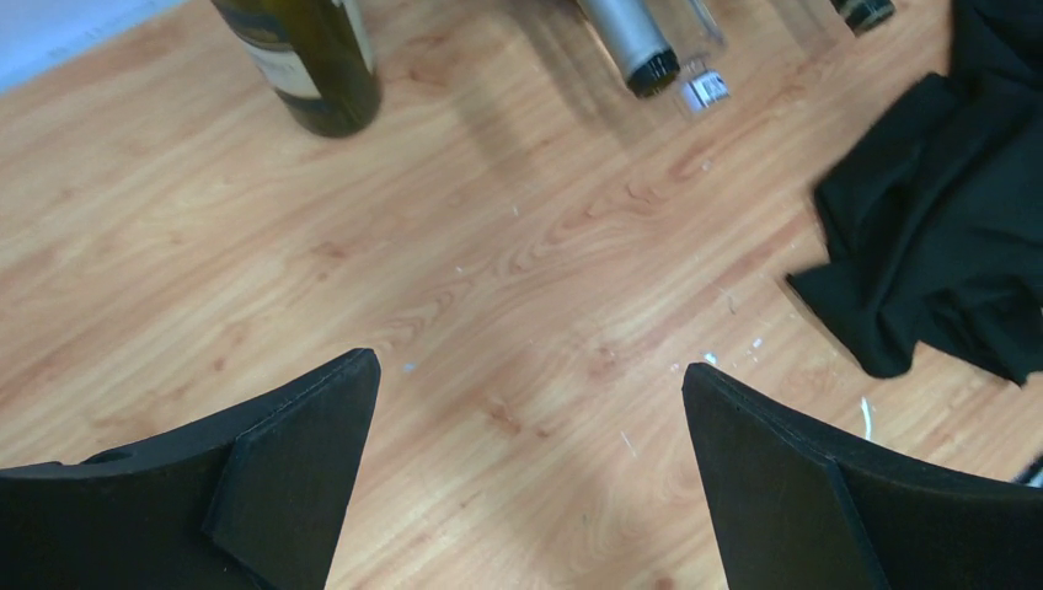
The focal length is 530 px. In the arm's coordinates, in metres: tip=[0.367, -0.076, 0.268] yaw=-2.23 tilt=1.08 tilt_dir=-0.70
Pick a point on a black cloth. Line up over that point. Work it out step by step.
Black cloth: pixel (929, 199)
Going straight down, the gripper lands at: (508, 392)
Error right in the image: about 0.306 m
Error up in the image: about 0.144 m
Image right, in the arm's axes = (cos(yaw), sin(yaw)) = (cos(-2.23), sin(-2.23)) = (-0.612, -0.790)
Image up, in the arm's axes = (-sin(yaw), cos(yaw)) = (0.790, -0.612)
Move = error right * image right + error up * image up = 0.306 * (-0.612, -0.790) + 0.144 * (0.790, -0.612) = (-0.074, -0.330) m
Goal = tip + move = (0.367, -0.076) + (-0.074, -0.330) = (0.293, -0.406) m
Length of the move = sqrt((-0.074)^2 + (-0.330)^2) = 0.338 m
Lined up before moving (within 0.02 m)? 0.338 >= 0.02, so no
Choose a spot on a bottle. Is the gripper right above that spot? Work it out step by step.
Bottle: pixel (301, 36)
Going straight down, the gripper lands at: (508, 392)
Error right in the image: about -0.124 m
Error up in the image: about 0.190 m
Image right, in the arm's axes = (cos(yaw), sin(yaw)) = (cos(-2.23), sin(-2.23)) = (-0.612, -0.790)
Image up, in the arm's axes = (-sin(yaw), cos(yaw)) = (0.790, -0.612)
Move = error right * image right + error up * image up = -0.124 * (-0.612, -0.790) + 0.190 * (0.790, -0.612) = (0.226, -0.018) m
Goal = tip + move = (0.367, -0.076) + (0.226, -0.018) = (0.593, -0.094) m
Length of the move = sqrt(0.226^2 + (-0.018)^2) = 0.227 m
Lined up (within 0.02 m)? 0.227 >= 0.02, so no
